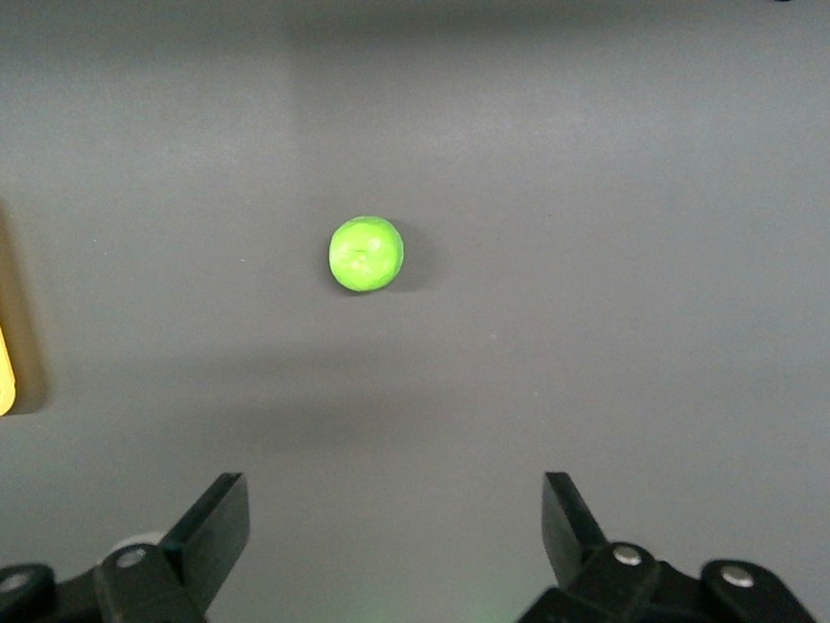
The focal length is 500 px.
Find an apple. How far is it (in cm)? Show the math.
Pixel: (366, 253)
Opposite edges: (328, 254), (403, 254)
Span in pixels = 403 - 328 = 75 px
True span ≈ 7.5 cm
Depth = focal length * true span / span in pixels = 500 * 7.5 / 75 = 50.0 cm
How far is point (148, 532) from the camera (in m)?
0.629
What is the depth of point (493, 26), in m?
0.504
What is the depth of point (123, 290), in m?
0.563
